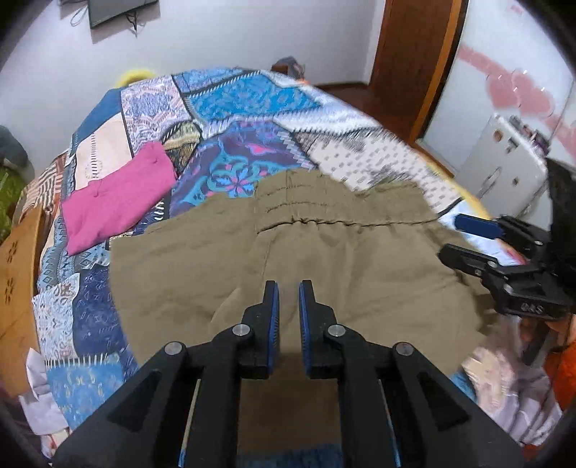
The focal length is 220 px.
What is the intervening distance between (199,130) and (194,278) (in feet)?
0.990

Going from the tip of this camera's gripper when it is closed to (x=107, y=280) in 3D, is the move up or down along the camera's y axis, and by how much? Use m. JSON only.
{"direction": "down", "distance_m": 0.030}

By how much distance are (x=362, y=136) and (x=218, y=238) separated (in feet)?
1.046

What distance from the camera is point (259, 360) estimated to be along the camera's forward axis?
0.064 meters

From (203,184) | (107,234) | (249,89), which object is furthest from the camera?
(249,89)

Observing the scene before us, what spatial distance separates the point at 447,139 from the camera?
1.015 m

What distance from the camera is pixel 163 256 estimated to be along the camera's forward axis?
14.9cm

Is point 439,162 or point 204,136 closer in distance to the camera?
point 204,136

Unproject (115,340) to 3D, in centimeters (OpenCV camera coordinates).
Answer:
(-19.3, 12.1, 16.5)

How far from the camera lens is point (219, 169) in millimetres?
243

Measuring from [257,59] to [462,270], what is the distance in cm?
167.2

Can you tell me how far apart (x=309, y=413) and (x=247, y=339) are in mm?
55

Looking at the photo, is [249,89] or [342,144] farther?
[249,89]

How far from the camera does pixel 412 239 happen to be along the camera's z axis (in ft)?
0.465

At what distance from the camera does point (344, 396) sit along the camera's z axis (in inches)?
1.83

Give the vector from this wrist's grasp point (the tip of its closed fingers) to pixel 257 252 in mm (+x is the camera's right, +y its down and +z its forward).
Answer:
(-20, -22, 6)

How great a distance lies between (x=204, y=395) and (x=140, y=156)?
0.448 m

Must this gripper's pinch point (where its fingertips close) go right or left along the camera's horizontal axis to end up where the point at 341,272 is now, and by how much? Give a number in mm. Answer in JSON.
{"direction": "right", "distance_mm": 30}

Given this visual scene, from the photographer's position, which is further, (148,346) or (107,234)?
(107,234)

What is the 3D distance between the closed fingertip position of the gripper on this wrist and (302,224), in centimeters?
4.1

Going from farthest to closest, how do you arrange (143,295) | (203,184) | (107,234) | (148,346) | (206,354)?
(107,234)
(203,184)
(143,295)
(148,346)
(206,354)

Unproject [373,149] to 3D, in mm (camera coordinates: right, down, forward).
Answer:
(144, -141, 341)

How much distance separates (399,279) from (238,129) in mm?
283

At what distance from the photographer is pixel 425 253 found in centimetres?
13.5

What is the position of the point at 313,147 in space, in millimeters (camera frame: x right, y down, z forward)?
(35, -121, 298)

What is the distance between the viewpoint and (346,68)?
5.467ft

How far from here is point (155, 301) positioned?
12.9 cm
